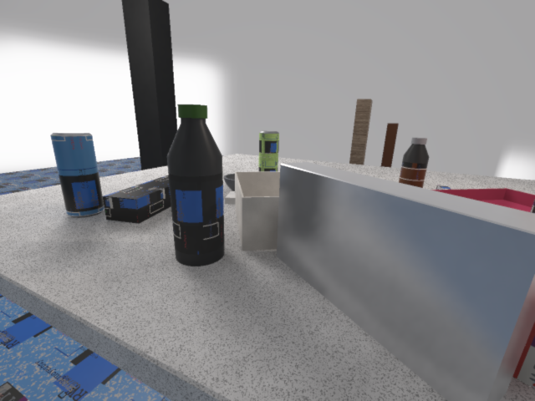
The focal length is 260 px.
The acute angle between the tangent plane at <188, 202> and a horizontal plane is 90 degrees.
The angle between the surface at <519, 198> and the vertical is 1 degree.
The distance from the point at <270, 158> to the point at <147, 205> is 35.2 cm.
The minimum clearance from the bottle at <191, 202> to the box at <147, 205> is 11.8 cm.
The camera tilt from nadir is 73 degrees.
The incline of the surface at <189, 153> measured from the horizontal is 65 degrees.
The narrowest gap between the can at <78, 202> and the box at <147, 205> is 2.9 cm.
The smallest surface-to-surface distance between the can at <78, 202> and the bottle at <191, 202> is 20.6 cm.
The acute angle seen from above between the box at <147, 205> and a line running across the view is 78 degrees.
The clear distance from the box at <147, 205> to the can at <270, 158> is 20.8 cm.
